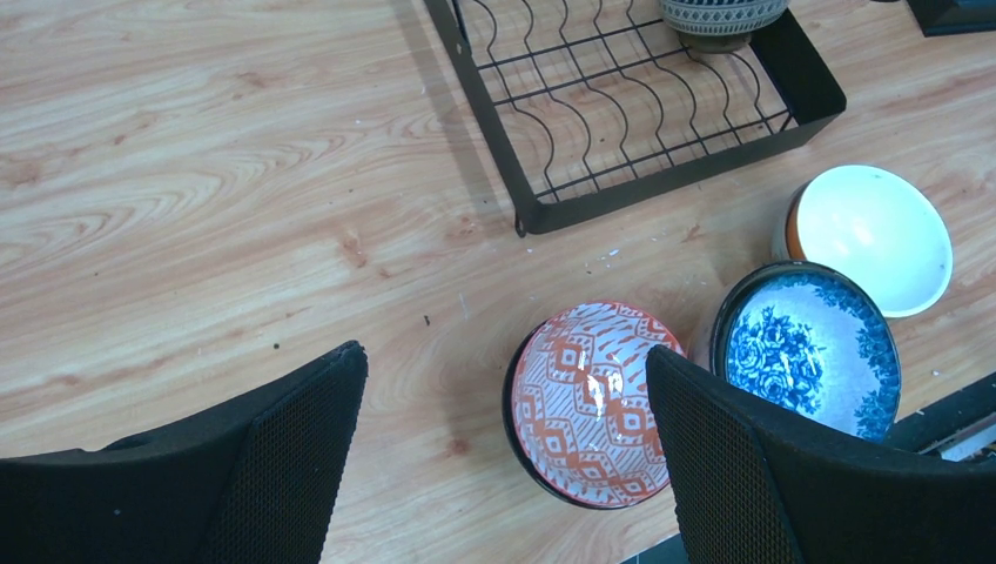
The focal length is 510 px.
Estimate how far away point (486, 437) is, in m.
0.367
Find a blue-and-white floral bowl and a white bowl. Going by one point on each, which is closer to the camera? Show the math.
Blue-and-white floral bowl: pixel (796, 343), depth ~ 34.8 cm
White bowl: pixel (869, 223), depth ~ 39.5 cm
Comparison: 34.8 < 39.5
Closer: blue-and-white floral bowl
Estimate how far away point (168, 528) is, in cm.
6.4
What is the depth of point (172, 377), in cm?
35.5
